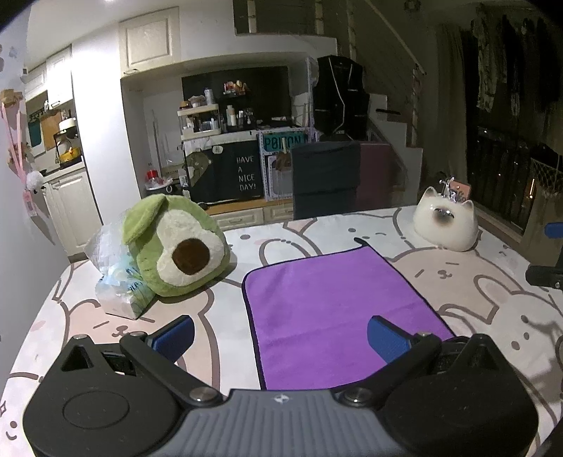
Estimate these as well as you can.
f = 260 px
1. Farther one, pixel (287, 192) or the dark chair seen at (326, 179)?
Pixel (287, 192), I'd say.
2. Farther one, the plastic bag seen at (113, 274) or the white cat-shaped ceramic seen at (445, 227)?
The white cat-shaped ceramic, I'd say.
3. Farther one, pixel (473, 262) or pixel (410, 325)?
Pixel (473, 262), I'd say.
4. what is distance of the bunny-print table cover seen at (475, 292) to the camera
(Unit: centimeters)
Roughly 40.7 centimetres from the viewpoint.
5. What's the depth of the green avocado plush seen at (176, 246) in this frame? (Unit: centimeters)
Its depth is about 43.1 centimetres.
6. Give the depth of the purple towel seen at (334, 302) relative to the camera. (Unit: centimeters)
The depth is 42.1 centimetres.
